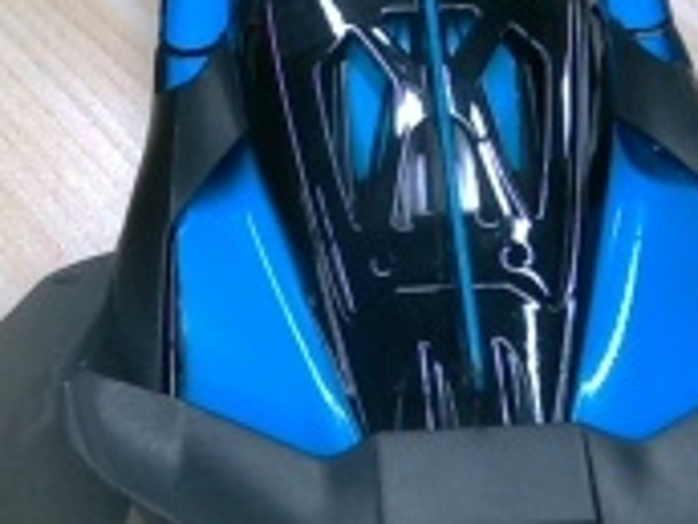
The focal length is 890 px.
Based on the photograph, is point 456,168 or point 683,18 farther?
point 683,18

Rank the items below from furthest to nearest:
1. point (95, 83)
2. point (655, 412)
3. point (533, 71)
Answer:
1. point (95, 83)
2. point (533, 71)
3. point (655, 412)

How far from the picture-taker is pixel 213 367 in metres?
0.069

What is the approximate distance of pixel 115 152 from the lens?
0.417 ft

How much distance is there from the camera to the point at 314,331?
2.78 inches

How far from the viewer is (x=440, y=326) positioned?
0.225ft

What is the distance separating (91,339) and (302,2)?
0.140 ft

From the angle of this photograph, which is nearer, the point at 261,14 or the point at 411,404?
the point at 411,404

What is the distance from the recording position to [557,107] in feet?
0.294

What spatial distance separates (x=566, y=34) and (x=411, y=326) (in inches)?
1.64

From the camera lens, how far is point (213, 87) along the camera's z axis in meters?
0.094

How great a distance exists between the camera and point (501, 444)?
6.1 centimetres

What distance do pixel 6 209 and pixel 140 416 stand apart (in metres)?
0.070

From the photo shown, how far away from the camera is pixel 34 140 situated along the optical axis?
128 mm

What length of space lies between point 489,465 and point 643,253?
2.5 cm

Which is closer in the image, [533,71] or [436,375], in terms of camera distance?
[436,375]

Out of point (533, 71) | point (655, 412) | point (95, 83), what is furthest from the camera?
point (95, 83)

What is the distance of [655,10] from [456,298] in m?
0.047

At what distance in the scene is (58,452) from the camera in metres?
0.067

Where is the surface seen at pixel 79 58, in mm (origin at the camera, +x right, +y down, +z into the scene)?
(-41, -31, 136)

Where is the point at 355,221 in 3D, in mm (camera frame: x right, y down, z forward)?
(1, -3, 73)

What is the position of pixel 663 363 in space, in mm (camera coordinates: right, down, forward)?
(24, 8, 68)

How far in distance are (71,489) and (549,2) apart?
6.7 centimetres
